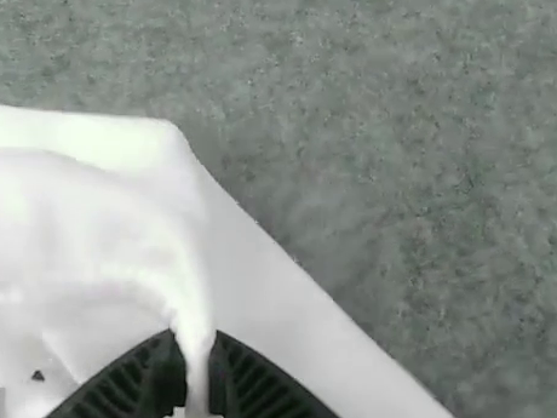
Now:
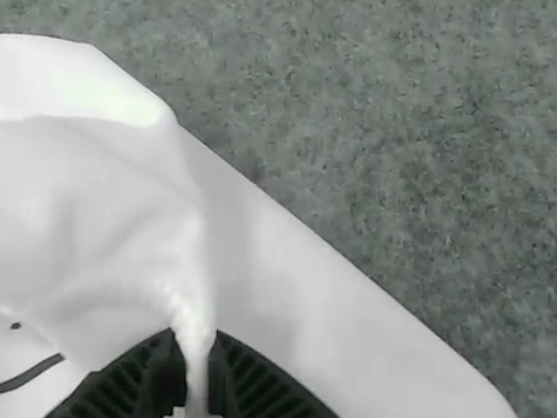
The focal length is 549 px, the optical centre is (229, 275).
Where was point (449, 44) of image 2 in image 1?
[448, 125]
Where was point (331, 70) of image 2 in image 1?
[338, 146]
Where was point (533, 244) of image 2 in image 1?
[521, 318]
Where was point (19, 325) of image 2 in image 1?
[44, 380]
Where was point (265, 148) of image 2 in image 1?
[276, 217]
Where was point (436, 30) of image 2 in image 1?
[437, 112]
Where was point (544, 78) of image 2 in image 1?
[535, 160]
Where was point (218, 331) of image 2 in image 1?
moved
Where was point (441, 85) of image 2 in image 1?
[439, 164]
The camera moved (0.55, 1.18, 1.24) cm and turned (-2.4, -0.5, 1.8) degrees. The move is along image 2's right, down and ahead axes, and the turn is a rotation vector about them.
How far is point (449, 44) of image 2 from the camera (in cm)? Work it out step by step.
Same point in image 1: (448, 125)
Lens distortion: small
Corrected for the turn = (448, 125) rotated by (2.4, 0.5, -1.8) degrees = (451, 92)
Disparity in y = 92 - 44 = 48 px
Pixels from centre = 92 - 275 = -183 px
Depth = (focal length * move down - pixels from centre * move ahead) / disparity = (549 * 1.18 - (-183) * 1.24) / 48 = (647.82 - (-226.92)) / 48 = 874.74 / 48 = 18.2 cm
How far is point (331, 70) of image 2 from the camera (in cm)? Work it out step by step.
Same point in image 1: (338, 146)
Lens distortion: small
Corrected for the turn = (338, 146) rotated by (2.4, 0.5, -1.8) degrees = (340, 118)
Disparity in y = 118 - 70 = 48 px
Pixels from centre = 118 - 275 = -157 px
Depth = (focal length * move down - pixels from centre * move ahead) / disparity = (549 * 1.18 - (-157) * 1.24) / 48 = (647.82 - (-194.68)) / 48 = 842.5 / 48 = 17.6 cm
